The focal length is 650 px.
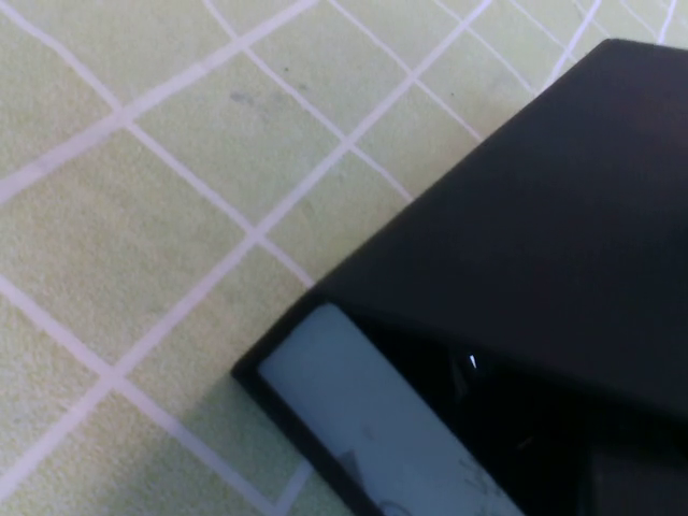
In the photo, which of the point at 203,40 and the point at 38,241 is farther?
the point at 203,40

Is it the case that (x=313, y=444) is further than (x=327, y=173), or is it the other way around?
(x=327, y=173)

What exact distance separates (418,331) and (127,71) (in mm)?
100

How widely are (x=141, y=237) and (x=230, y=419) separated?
4.2 centimetres

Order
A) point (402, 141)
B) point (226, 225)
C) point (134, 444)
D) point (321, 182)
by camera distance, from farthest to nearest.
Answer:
point (402, 141) → point (321, 182) → point (226, 225) → point (134, 444)

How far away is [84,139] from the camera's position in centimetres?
14.1

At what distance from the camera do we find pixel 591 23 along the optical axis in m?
0.312

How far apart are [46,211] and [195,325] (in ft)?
0.120

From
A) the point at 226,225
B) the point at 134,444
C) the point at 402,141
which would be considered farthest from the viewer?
the point at 402,141

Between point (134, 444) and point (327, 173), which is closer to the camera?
point (134, 444)

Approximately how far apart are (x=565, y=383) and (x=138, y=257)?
0.086 m

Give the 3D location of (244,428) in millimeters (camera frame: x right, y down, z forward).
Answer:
(-19, 31, 127)

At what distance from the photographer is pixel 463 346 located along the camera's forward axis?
0.099 m

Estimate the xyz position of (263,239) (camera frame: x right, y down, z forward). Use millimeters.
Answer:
(-18, -7, 152)

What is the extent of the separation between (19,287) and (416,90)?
139 mm

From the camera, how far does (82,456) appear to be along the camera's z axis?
0.363 ft

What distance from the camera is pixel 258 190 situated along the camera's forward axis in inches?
6.23

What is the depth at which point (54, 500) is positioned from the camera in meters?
0.106

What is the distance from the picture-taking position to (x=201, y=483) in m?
0.118

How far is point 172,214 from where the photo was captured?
5.62 inches

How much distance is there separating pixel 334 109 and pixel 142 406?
10.4 centimetres

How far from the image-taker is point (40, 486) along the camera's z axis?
10.6 cm

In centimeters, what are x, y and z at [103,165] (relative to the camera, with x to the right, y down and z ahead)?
(-5.1, -2.2, 14.0)
